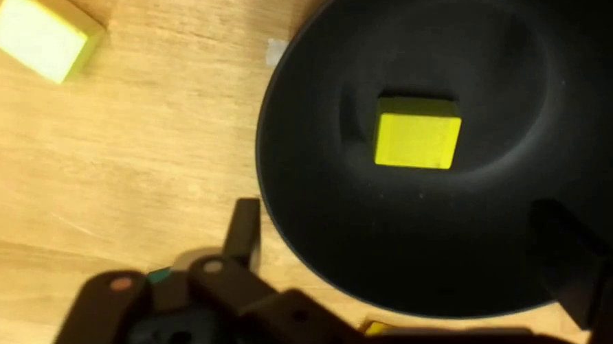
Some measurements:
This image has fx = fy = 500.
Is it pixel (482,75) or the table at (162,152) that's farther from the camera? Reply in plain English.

Between pixel (482,75) and the table at (162,152), the one lying at greater depth is the table at (162,152).

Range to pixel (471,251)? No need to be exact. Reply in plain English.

The camera sees pixel (471,251) at a depth of 24 cm.

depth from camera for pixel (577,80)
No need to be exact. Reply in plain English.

The estimated depth of pixel (577,80) from the camera is 22 cm.

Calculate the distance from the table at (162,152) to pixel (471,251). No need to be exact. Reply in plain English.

The direct distance between the table at (162,152) and pixel (471,251) works out to 17 cm.

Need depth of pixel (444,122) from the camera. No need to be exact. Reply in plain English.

The estimated depth of pixel (444,122) from the camera is 22 cm.

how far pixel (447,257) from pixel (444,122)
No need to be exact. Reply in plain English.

The vector from pixel (447,257) to pixel (444,122) has a length of 7 cm.

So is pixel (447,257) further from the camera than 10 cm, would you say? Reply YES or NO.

YES

